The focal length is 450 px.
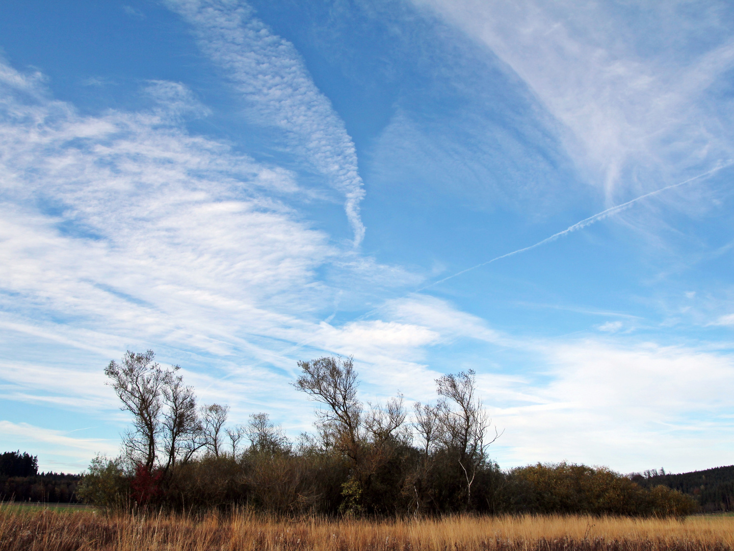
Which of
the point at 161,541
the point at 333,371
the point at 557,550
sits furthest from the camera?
the point at 333,371

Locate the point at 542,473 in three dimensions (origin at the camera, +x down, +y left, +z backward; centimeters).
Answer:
(1692, -1469, -3834)

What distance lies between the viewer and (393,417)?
31.3m

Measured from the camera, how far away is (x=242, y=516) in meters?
12.5

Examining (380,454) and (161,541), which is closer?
(161,541)

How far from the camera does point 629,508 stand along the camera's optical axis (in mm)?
36262

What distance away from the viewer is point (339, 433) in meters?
30.3

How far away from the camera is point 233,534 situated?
1025cm

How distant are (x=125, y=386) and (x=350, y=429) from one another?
1736 centimetres

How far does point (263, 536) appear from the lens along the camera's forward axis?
35.1 feet

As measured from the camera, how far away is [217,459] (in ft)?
108

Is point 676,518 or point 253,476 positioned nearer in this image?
point 253,476

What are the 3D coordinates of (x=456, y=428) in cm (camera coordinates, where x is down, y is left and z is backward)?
(1165, -665, -3377)

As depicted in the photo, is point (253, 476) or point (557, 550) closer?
point (557, 550)

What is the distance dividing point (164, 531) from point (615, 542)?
41.5 ft

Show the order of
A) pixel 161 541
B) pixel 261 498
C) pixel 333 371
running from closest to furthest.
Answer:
pixel 161 541, pixel 261 498, pixel 333 371

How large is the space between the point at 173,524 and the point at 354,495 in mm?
18583

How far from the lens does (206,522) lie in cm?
1294

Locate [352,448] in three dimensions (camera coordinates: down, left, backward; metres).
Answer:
(11.68, 1.00, -29.76)

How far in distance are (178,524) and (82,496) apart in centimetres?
2492

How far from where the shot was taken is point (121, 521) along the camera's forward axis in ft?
36.4

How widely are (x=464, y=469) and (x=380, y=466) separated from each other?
21.1 ft

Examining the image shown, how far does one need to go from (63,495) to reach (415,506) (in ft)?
119
